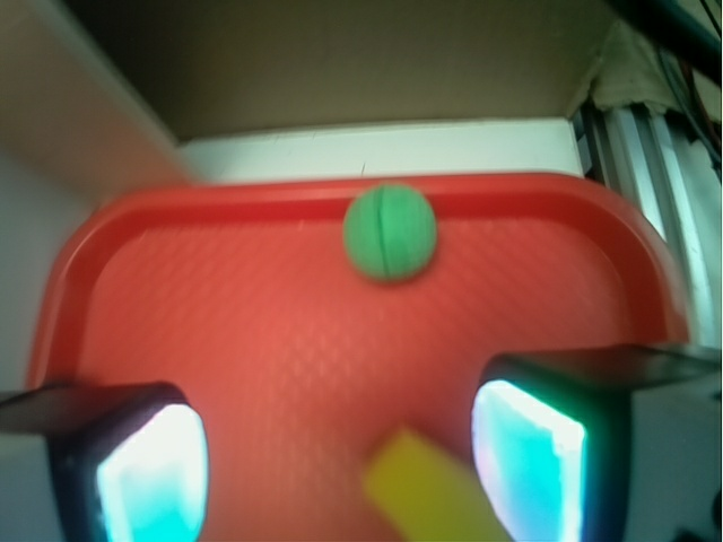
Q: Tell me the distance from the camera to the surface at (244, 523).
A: 161 millimeters
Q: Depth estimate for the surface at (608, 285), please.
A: 174 millimeters
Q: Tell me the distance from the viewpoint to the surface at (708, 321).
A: 154 millimeters
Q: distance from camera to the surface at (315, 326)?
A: 184 millimeters
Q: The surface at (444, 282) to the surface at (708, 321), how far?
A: 123 millimeters
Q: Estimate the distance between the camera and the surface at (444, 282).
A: 183 millimeters
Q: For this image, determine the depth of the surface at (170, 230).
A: 208 millimeters
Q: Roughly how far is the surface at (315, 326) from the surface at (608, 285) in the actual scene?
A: 144 millimeters
